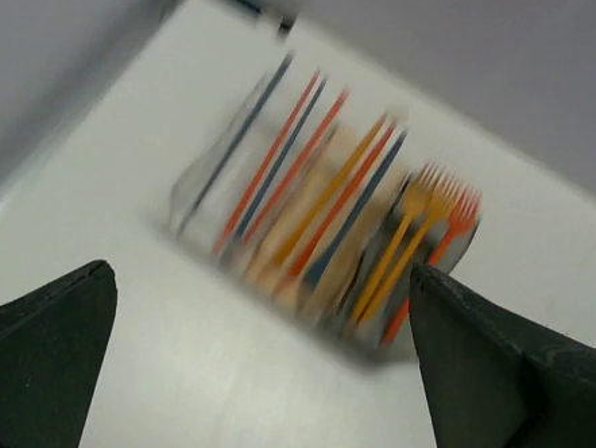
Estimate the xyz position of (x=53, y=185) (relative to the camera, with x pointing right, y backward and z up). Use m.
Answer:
(-0.217, -0.458, 0.034)

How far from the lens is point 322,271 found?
480mm

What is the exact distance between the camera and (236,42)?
58.0 centimetres

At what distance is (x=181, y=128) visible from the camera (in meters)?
0.52

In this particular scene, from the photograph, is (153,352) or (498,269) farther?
(498,269)

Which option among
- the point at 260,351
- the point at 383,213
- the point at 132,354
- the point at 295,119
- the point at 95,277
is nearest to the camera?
the point at 95,277

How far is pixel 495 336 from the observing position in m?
0.09

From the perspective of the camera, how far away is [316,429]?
45.0 centimetres

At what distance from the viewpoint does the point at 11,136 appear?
0.45 m

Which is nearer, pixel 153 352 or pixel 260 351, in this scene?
pixel 153 352

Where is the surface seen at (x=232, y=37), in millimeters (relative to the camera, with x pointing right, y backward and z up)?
(-73, -582, 208)

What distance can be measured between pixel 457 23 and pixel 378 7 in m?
0.08

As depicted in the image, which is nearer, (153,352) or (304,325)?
(153,352)

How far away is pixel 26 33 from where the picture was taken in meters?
0.40

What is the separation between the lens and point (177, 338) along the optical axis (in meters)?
0.44

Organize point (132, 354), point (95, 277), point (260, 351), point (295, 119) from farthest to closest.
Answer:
1. point (295, 119)
2. point (260, 351)
3. point (132, 354)
4. point (95, 277)

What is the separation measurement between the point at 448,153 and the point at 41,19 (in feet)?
1.43

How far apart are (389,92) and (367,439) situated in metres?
0.38

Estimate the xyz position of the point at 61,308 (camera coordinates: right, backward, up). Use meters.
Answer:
(-0.051, -0.112, -0.018)

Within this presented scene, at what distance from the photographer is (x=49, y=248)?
0.44 meters

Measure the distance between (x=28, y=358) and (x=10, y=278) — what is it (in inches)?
14.57

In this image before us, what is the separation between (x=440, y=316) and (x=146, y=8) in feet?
1.85
